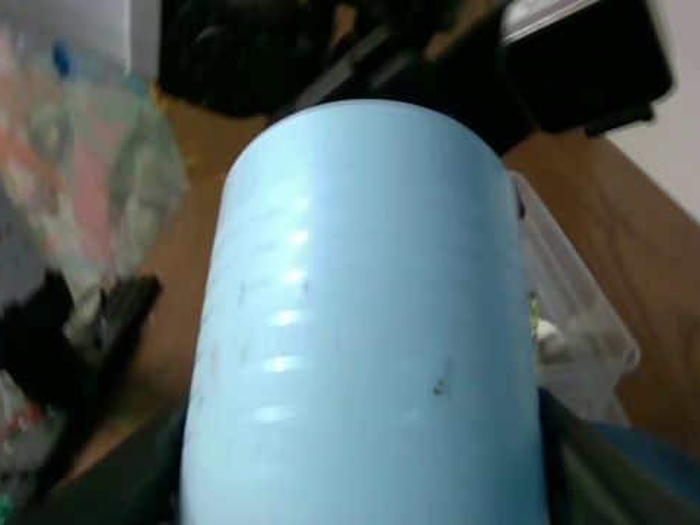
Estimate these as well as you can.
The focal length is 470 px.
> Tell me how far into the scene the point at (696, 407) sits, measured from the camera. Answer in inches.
I'd estimate 16.2 inches.
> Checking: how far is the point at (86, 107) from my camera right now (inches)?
Approximately 38.4 inches.
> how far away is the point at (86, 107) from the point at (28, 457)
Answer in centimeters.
Around 77.3 centimeters.
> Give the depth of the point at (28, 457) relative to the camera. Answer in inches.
Depth: 17.6 inches.
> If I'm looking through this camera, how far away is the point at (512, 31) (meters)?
Maybe 0.148 meters.
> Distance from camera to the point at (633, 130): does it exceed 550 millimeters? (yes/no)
Yes
